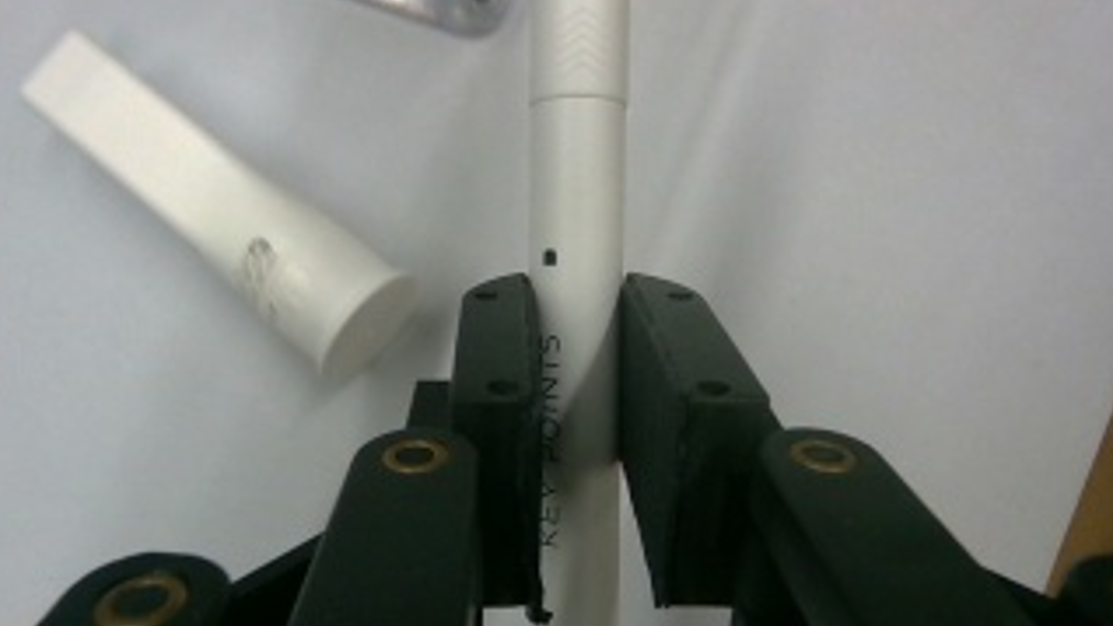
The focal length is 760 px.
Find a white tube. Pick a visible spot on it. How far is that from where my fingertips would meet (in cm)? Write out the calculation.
Where the fingertips would meet: pixel (558, 341), depth ≈ 10.8 cm
White tube: pixel (320, 288), depth ≈ 14.1 cm
Forward = object depth - fingertip depth = 14.1 - 10.8 = 3.3 cm
Right of the fingertips ≈ -4.3 cm
Down from the fingertips ≈ -1.1 cm
Distance = √(forward² + right² + down²) = √(3.3² + (-4.3)² + (-1.1)²) = 5.5 cm
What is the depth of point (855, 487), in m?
0.069
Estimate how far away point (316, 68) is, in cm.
17.3
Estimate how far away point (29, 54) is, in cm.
17.9
